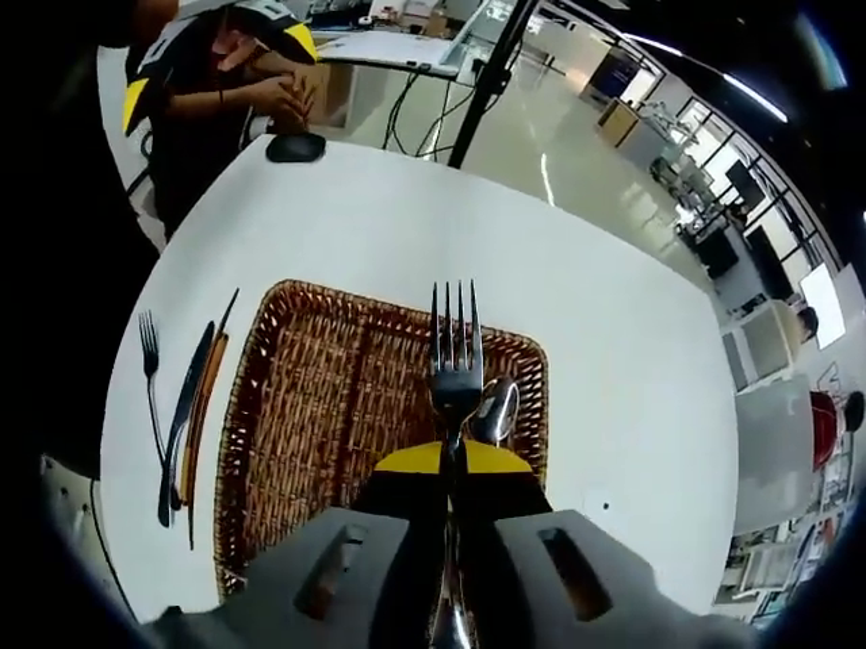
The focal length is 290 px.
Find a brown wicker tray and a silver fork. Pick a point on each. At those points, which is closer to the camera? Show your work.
Brown wicker tray: pixel (329, 392), depth ~ 22.7 cm
Silver fork: pixel (455, 372), depth ~ 13.3 cm
Comparison: 13.3 < 22.7
Closer: silver fork
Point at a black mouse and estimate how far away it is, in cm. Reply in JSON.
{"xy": [305, 148], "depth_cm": 33.6}
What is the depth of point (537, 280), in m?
0.37
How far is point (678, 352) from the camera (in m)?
0.42
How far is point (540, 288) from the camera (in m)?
0.36
